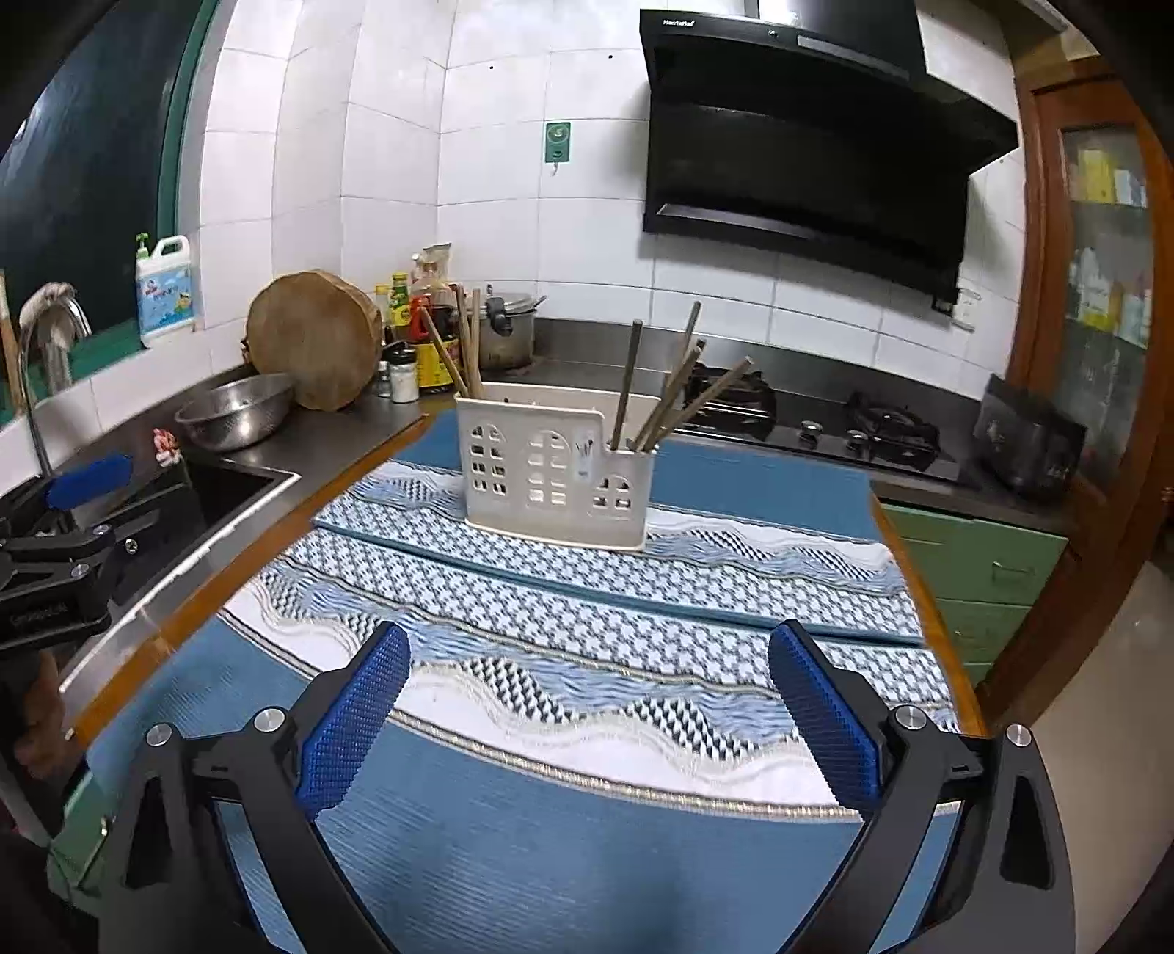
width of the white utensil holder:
7 inches
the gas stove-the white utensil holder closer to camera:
The white utensil holder
